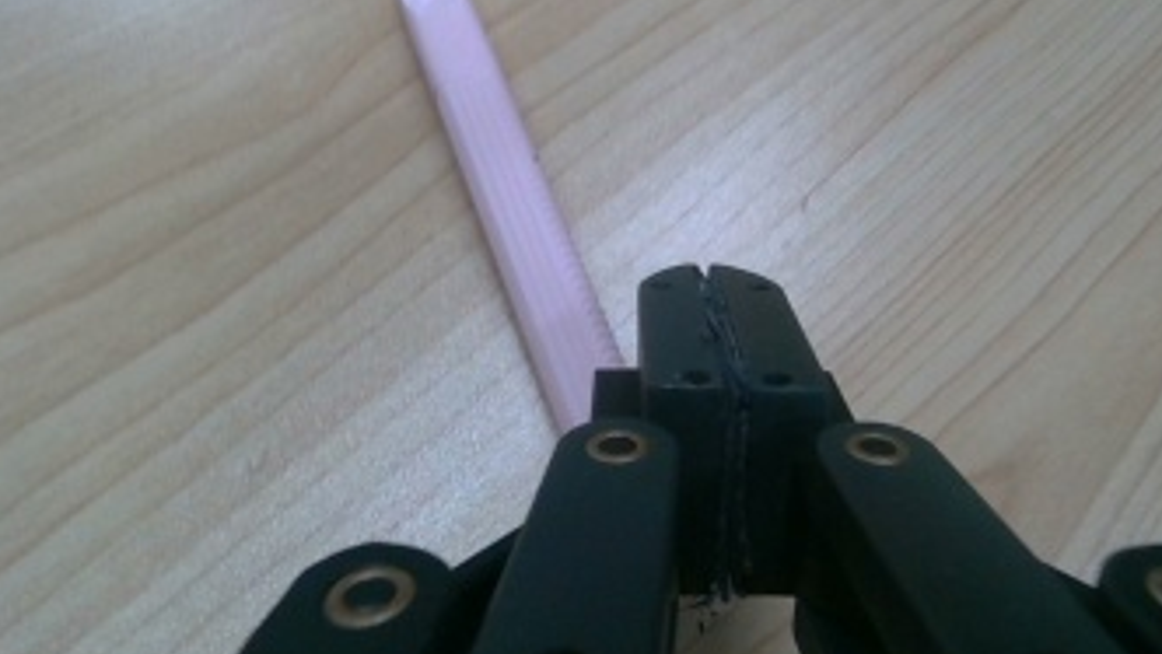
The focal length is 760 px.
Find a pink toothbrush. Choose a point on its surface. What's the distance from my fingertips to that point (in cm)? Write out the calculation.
Where the fingertips would meet: pixel (722, 356), depth ~ 11.2 cm
Pink toothbrush: pixel (565, 327), depth ~ 11.7 cm
Forward = object depth - fingertip depth = 11.7 - 11.2 = 0.5 cm
Right of the fingertips ~ -2.4 cm
Down from the fingertips ~ -0.4 cm
Distance = sqrt(forward**2 + right**2 + down**2) = sqrt(0.5**2 + (-2.4)**2 + (-0.4)**2) = 2.5 cm
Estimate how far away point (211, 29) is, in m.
0.135
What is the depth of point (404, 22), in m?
0.140
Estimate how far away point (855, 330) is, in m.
0.126
